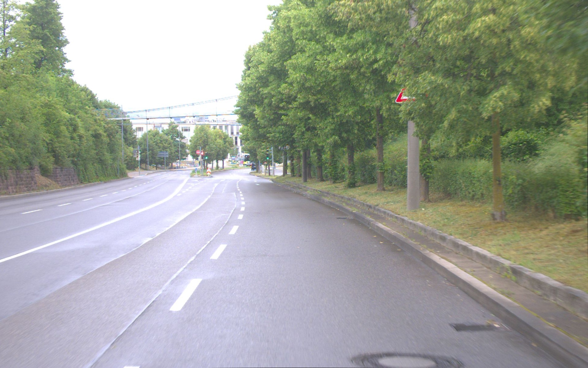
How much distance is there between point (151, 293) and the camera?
12.2 meters

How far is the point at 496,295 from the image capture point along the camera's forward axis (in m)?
11.3

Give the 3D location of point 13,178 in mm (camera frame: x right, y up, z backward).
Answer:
(-12409, 81, -46770)

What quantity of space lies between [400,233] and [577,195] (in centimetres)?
535

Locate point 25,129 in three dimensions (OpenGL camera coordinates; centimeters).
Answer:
(-1221, 231, -4815)

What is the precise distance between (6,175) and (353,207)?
724 inches

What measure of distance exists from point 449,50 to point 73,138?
5016 centimetres

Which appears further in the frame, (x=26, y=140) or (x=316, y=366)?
(x=26, y=140)

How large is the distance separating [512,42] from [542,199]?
3849 millimetres

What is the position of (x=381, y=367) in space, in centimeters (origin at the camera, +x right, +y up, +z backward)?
(68, -141, -799)

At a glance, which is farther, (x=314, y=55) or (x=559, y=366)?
(x=314, y=55)

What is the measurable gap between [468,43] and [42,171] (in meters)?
41.7

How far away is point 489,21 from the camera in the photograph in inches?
637

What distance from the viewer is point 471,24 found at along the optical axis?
731 inches

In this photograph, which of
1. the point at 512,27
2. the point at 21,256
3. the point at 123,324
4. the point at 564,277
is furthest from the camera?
the point at 21,256

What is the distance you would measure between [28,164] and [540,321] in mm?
43420

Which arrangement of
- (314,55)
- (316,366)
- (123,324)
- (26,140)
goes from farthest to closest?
(26,140), (314,55), (123,324), (316,366)

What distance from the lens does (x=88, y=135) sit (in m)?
75.0

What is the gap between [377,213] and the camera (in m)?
29.3

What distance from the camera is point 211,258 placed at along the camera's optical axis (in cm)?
1704

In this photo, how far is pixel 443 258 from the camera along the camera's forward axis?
615 inches

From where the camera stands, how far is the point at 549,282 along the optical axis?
10988 mm

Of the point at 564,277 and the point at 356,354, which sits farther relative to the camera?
the point at 564,277
